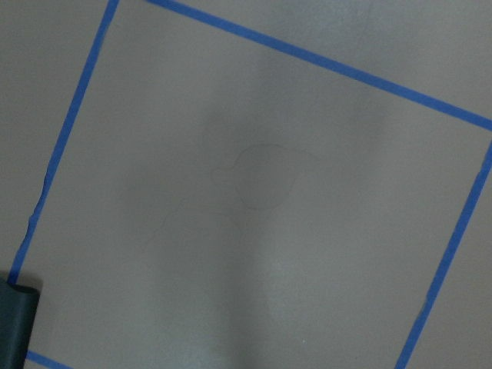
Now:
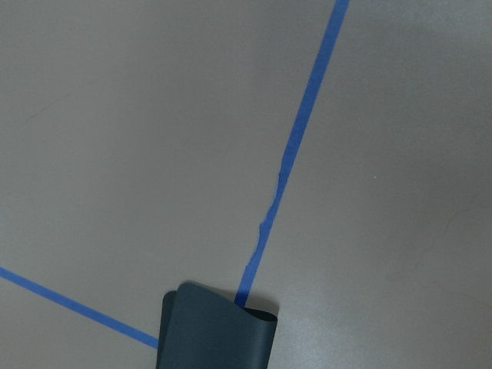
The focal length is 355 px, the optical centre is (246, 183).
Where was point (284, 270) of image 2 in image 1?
[47, 254]
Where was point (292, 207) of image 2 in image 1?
[55, 203]
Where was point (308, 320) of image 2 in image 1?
[65, 295]
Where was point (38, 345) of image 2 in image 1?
out of view
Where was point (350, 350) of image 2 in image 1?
[96, 318]
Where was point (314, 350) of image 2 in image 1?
[68, 319]
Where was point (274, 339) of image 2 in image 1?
[38, 311]
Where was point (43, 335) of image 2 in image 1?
out of view
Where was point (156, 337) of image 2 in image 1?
out of view
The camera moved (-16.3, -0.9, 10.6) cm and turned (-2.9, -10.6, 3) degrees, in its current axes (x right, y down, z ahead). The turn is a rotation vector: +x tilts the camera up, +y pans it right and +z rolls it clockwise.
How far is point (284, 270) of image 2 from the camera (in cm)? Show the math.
Same point in image 1: (47, 254)
Lens distortion: small
With the camera's turn undone = (47, 254) rotated by (2.9, 10.6, -3) degrees = (130, 238)
Disparity in x = 130 − 284 = -154 px
Pixels from centre = 130 − 246 = -116 px
Depth = (focal length × move right − pixels from centre × move ahead) / disparity = (355 × (-16.3) − (-116) × 10.6) / (-154) = (-5786.5 − (-1229.6)) / (-154) = -4556.9 / (-154) = 29.6 cm
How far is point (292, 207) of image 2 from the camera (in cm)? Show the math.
Same point in image 1: (55, 203)
Lens distortion: small
With the camera's turn undone = (55, 203) rotated by (2.9, 10.6, -3) degrees = (134, 192)
Disparity in x = 134 − 292 = -158 px
Pixels from centre = 134 − 246 = -112 px
Depth = (focal length × move right − pixels from centre × move ahead) / disparity = (355 × (-16.3) − (-112) × 10.6) / (-158) = (-5786.5 − (-1187.2)) / (-158) = -4599.3 / (-158) = 29.1 cm
